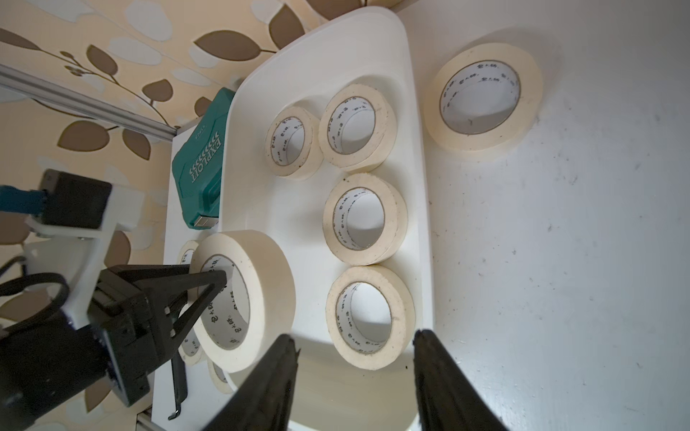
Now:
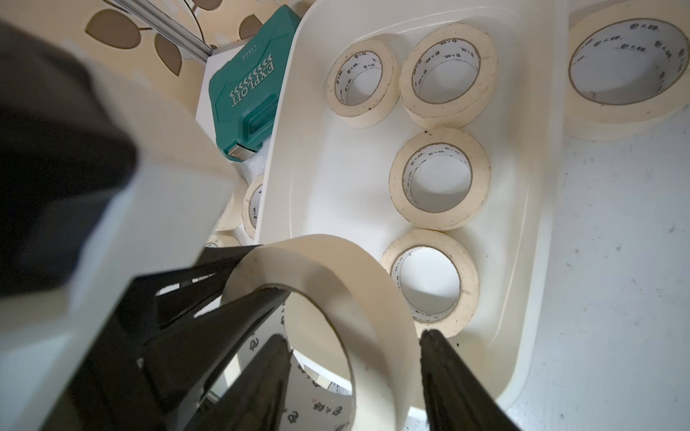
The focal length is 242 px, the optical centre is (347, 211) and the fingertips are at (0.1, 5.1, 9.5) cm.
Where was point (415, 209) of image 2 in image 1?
[346, 249]
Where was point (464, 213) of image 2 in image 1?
[383, 246]
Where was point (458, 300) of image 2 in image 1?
[391, 327]
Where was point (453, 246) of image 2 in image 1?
[380, 278]
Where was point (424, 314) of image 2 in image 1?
[373, 344]
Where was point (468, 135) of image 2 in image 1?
[376, 177]
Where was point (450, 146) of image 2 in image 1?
[364, 189]
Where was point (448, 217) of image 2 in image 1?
[372, 252]
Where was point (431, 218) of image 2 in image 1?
[360, 256]
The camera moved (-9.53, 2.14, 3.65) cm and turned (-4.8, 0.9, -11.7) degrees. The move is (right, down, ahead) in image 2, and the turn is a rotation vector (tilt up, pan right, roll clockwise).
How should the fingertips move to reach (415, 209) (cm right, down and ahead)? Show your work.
Same point in image 1: (346, 249)
Lens distortion: small
With the camera's turn undone = (346, 249) rotated by (4.8, -0.9, 11.7) degrees = (337, 227)
Shift in x = 337 - 415 = -78 px
Pixels from centre = 337 - 347 = -10 px
Depth = (focal length * move right - pixels from centre * move ahead) / shift = (242 * (-9.53) - (-10) * 3.65) / (-78) = (-2306.26 - (-36.5)) / (-78) = -2269.76 / (-78) = 29.1 cm
Right of the camera = (x - centre x) * depth / focal length = (415 - 347) * 29.1 / 242 = 8.2 cm
Down from the camera = (y - centre y) * depth / focal length = (209 - 211) * 29.1 / 242 = -0.2 cm
Offset = (right, down, depth) - fingertips = (8.2, -0.2, 29.1) - (0.1, 5.1, 9.5) = (8.1, -5.3, 19.6) cm
If I closed now, would that point be between the fingertips? no
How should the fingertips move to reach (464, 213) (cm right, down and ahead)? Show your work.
Same point in image 1: (383, 246)
Lens distortion: small
With the camera's turn undone = (383, 246) rotated by (4.8, -0.9, 11.7) degrees = (373, 232)
Shift in x = 373 - 464 = -91 px
Pixels from centre = 373 - 347 = 26 px
Depth = (focal length * move right - pixels from centre * move ahead) / shift = (242 * (-9.53) - 26 * 3.65) / (-91) = (-2306.26 - 94.9) / (-91) = -2401.16 / (-91) = 26.4 cm
Right of the camera = (x - centre x) * depth / focal length = (464 - 347) * 26.4 / 242 = 12.8 cm
Down from the camera = (y - centre y) * depth / focal length = (213 - 211) * 26.4 / 242 = 0.2 cm
Offset = (right, down, depth) - fingertips = (12.8, 0.2, 26.4) - (0.1, 5.1, 9.5) = (12.7, -4.9, 16.9) cm
If I closed now, would that point be between the fingertips? no
